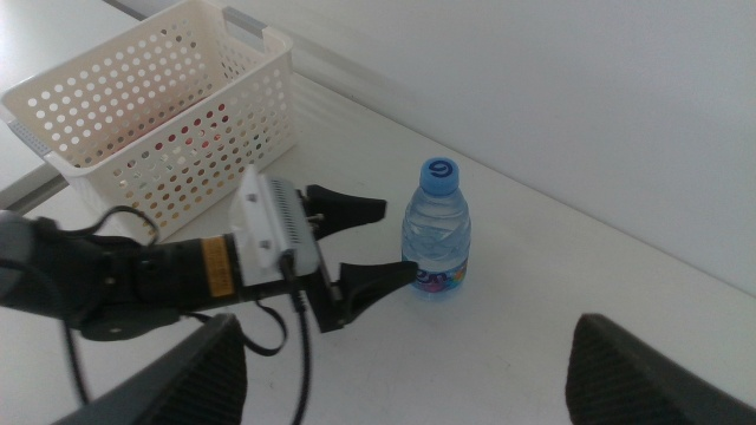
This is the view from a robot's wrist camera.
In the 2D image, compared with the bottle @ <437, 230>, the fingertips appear lower.
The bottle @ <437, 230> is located 34 centimetres from the end effector's fingertips.
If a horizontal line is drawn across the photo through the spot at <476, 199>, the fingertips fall below it.
